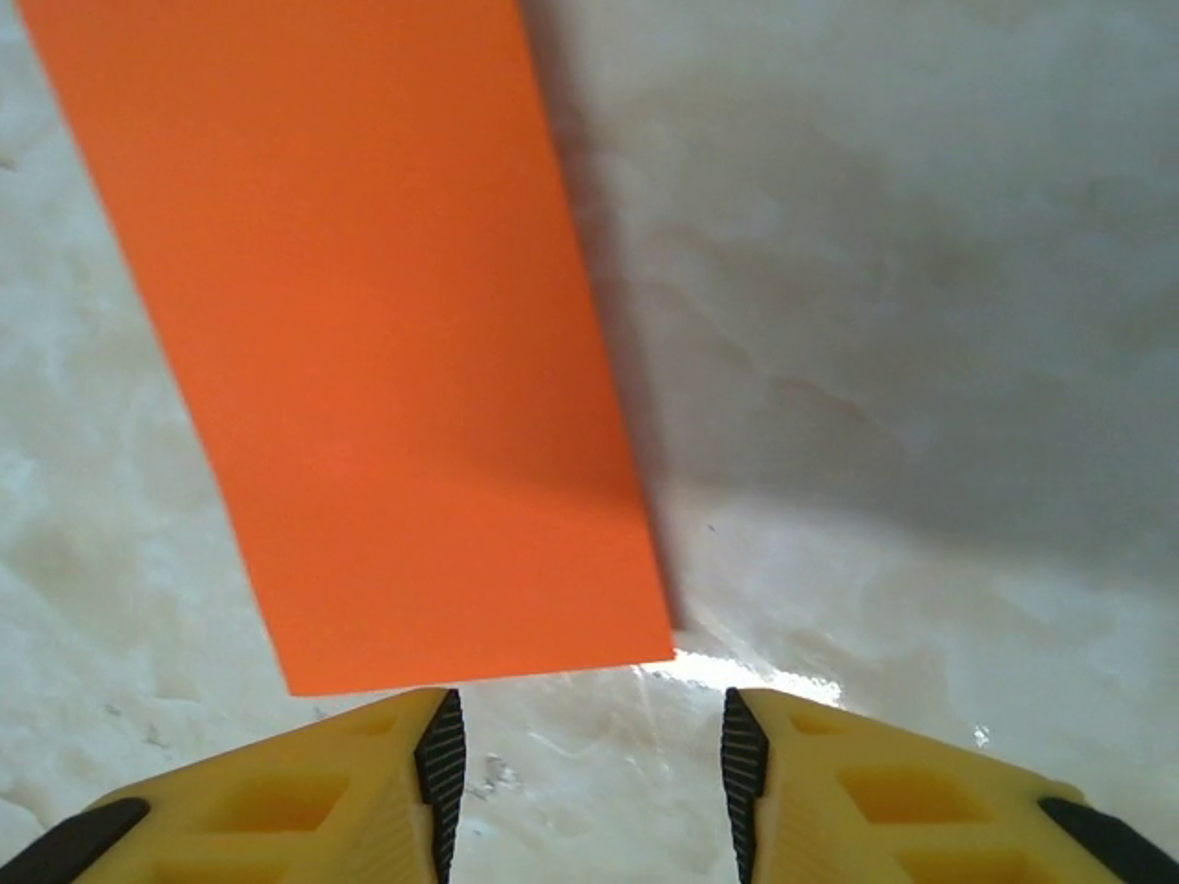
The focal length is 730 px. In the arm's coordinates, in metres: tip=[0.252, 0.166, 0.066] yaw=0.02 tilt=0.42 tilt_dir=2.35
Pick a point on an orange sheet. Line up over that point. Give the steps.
Orange sheet: pixel (328, 179)
Spot straight below the gripper: (675, 583)
Offset right in the picture: about -0.068 m
Offset up in the picture: about 0.080 m
Picture right, in the arm's axes = (cos(yaw), sin(yaw)) = (cos(0.02), sin(0.02)) = (1.000, 0.020)
Picture up, in the arm's axes = (-sin(yaw), cos(yaw)) = (-0.020, 1.000)
Move = offset right * picture right + offset up * picture up = -0.068 * (1.000, 0.020) + 0.080 * (-0.020, 1.000) = (-0.070, 0.079) m
Target = tip + move = (0.252, 0.166) + (-0.070, 0.079) = (0.182, 0.245) m
Length of the move = sqrt((-0.070)^2 + 0.079^2) = 0.106 m
Lined up already (within 0.02 m)? 0.106 >= 0.02, so no
